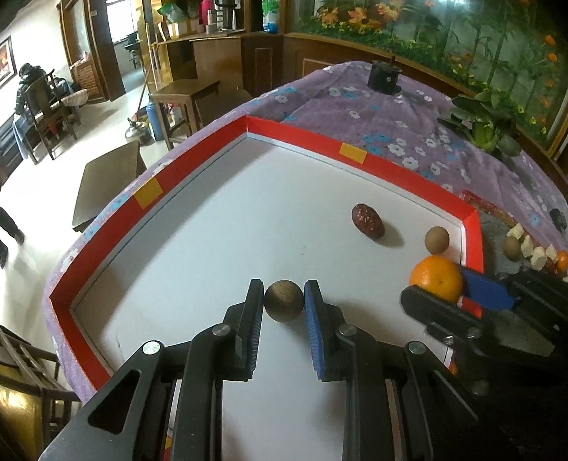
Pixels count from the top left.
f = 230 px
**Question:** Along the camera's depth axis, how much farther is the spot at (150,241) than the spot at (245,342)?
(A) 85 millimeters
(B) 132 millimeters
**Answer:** A

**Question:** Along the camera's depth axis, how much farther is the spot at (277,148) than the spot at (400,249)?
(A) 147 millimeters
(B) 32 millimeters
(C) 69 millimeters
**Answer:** C

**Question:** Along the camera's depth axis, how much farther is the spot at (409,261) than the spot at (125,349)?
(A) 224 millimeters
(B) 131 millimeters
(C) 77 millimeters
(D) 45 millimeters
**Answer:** D

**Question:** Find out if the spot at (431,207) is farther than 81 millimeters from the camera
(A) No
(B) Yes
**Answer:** B

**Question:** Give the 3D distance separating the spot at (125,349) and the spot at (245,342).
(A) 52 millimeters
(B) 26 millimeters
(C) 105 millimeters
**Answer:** C

